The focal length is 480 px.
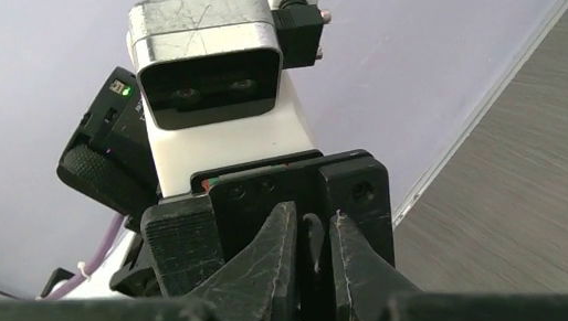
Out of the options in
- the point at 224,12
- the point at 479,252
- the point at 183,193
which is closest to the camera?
the point at 224,12

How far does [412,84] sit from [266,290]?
0.691 metres

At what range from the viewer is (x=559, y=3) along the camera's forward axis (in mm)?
706

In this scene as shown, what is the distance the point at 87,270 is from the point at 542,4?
0.772 metres

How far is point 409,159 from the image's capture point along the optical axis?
0.767m

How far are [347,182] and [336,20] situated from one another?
54.4 cm

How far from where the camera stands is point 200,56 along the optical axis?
0.140 metres

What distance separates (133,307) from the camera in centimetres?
3.5

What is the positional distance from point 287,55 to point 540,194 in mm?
491

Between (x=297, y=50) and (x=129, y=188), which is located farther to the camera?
(x=129, y=188)

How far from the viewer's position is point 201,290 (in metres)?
0.088

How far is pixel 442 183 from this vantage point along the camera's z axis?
2.232 ft

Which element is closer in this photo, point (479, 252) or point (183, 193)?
point (183, 193)

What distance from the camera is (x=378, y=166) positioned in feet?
0.542

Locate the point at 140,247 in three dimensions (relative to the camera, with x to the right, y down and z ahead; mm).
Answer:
(-92, 57, 319)

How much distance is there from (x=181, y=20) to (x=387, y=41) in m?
0.598

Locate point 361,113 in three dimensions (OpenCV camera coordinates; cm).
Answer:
(11.9, -7.2, 71.8)

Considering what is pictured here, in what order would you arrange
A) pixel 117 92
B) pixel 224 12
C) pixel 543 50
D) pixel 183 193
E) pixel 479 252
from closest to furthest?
pixel 224 12 → pixel 183 193 → pixel 117 92 → pixel 479 252 → pixel 543 50

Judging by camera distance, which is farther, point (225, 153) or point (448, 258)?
point (448, 258)

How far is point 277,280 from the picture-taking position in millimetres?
91

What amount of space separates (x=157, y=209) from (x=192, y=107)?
35 millimetres

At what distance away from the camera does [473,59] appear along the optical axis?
74.9cm

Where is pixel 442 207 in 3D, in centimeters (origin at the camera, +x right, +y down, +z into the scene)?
(22.3, 6.7, 65.2)
